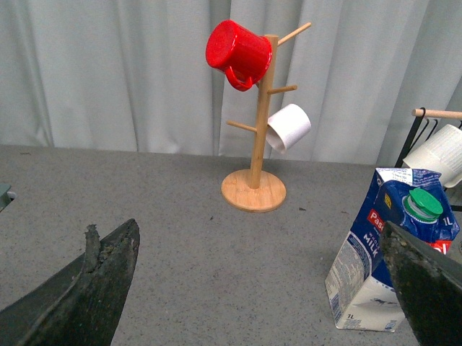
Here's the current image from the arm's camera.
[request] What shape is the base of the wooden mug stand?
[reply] A flat, round disc
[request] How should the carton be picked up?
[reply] Grip it gently by its sides and keep it upright so that it isn't crushed or spilled.
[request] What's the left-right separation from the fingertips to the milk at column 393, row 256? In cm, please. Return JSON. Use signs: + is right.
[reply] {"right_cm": 4.2}
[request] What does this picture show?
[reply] A wooden mug rack holding a red mug and a white mug stands on a grey surface, with a blue and white carton to the right and dark gripper fingers at the lower edges.
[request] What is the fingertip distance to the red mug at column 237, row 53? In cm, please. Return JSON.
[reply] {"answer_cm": 32.5}
